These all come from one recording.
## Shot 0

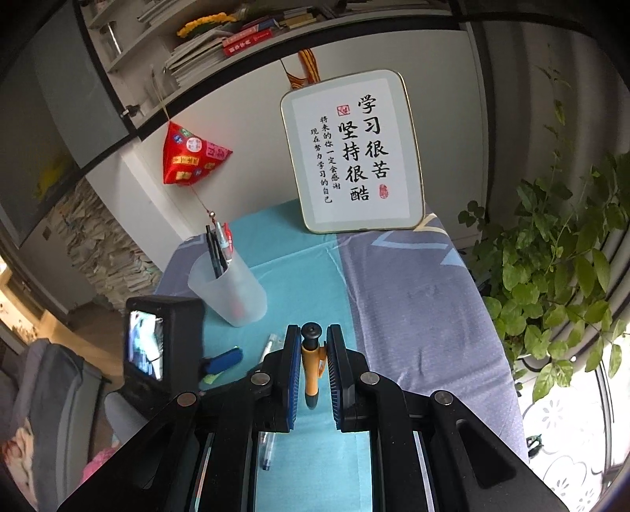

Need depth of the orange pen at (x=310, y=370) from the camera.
Its depth is about 0.123 metres.
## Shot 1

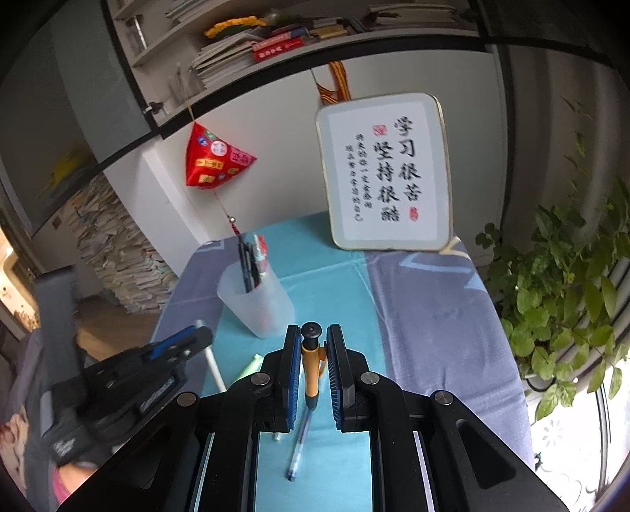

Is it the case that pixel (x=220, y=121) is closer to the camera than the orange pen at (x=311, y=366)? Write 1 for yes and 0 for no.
0
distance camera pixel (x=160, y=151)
Estimated at 0.596 metres.
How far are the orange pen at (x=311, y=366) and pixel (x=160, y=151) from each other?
Best guess: 0.804 metres.
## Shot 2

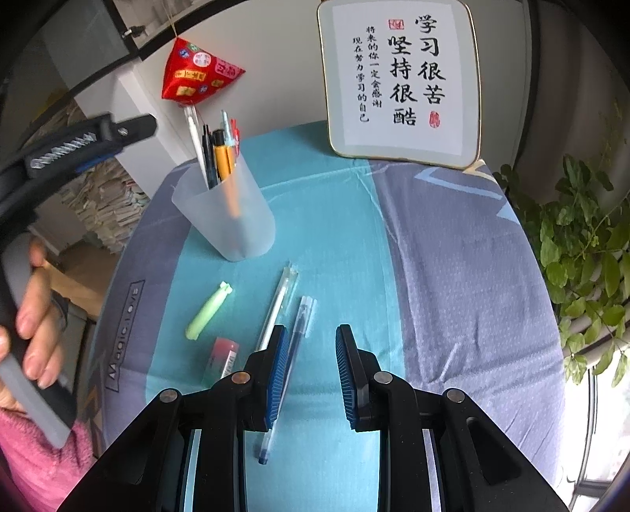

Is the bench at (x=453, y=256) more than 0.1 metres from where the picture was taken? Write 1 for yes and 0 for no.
1
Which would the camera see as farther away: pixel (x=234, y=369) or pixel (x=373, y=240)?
Pixel (x=373, y=240) is the farther one.
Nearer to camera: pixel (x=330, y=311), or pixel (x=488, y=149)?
That would be pixel (x=330, y=311).
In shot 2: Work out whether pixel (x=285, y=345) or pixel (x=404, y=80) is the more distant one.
Farther: pixel (x=404, y=80)
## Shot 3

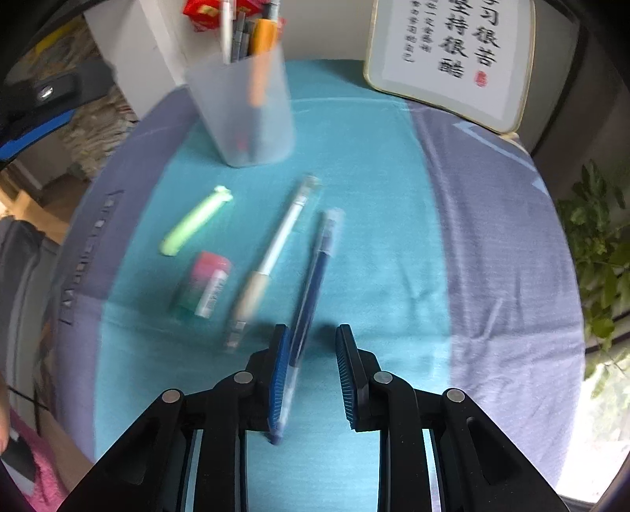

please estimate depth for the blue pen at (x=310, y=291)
0.136 metres or so.
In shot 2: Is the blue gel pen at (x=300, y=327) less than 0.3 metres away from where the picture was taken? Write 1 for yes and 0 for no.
1
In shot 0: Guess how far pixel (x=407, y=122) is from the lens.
Pixel (x=407, y=122) sits about 0.264 metres away.
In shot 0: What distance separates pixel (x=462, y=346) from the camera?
About 0.201 metres.
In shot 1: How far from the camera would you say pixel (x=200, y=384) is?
Roughly 0.297 metres.
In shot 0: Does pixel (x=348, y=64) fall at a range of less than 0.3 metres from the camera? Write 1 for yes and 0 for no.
0
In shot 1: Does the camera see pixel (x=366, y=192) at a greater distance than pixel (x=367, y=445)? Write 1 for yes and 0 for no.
1
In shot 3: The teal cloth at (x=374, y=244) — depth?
It's roughly 0.146 metres from the lens.
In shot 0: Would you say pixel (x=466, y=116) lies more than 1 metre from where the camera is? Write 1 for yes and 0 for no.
0
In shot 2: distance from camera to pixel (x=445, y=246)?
The depth is 0.195 metres.
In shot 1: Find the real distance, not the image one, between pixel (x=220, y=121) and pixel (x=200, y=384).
It's about 0.630 metres.
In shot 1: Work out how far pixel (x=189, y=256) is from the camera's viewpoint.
Approximately 0.837 metres.
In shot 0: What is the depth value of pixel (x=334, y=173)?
0.338 metres, roughly.
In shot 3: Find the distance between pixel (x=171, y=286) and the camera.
The camera is 0.148 metres from pixel (x=171, y=286).
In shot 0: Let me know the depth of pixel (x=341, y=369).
Maybe 0.084 metres.
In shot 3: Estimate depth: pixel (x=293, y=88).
Depth: 0.243 metres.
